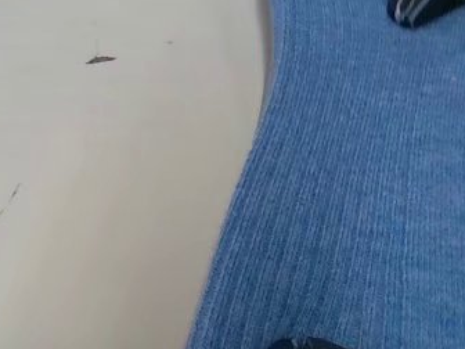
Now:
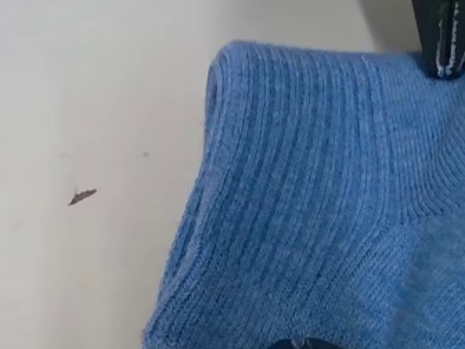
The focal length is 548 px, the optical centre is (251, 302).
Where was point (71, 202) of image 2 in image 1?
[88, 62]
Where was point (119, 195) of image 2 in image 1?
[136, 70]
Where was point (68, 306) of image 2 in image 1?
[53, 149]
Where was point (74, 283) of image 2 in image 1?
[66, 131]
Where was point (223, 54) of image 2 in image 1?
out of view
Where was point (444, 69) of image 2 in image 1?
moved
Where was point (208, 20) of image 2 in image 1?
out of view
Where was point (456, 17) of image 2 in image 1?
moved
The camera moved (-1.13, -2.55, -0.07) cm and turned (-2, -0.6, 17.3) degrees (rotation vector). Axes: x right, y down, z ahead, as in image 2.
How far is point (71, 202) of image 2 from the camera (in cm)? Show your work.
In image 1: (88, 62)
Lens distortion: small
Without the rotation = (88, 62) rotated by (2, 0.6, -17.3) degrees = (24, 100)
Shift in y = 100 - 202 = -102 px
Pixels from centre = 100 - 302 = -202 px
Depth = (focal length * move down - pixels from centre * move ahead) / shift = (548 * (-2.55) - (-202) * (-0.07)) / (-102) = (-1397.4 - 14.14) / (-102) = -1411.54 / (-102) = 13.8 cm
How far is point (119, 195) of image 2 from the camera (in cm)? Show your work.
In image 1: (136, 70)
Lens distortion: small
Without the rotation = (136, 70) rotated by (2, 0.6, -17.3) degrees = (73, 93)
Shift in y = 93 - 195 = -102 px
Pixels from centre = 93 - 302 = -209 px
Depth = (focal length * move down - pixels from centre * move ahead) / shift = (548 * (-2.55) - (-209) * (-0.07)) / (-102) = (-1397.4 - 14.63) / (-102) = -1412.03 / (-102) = 13.8 cm
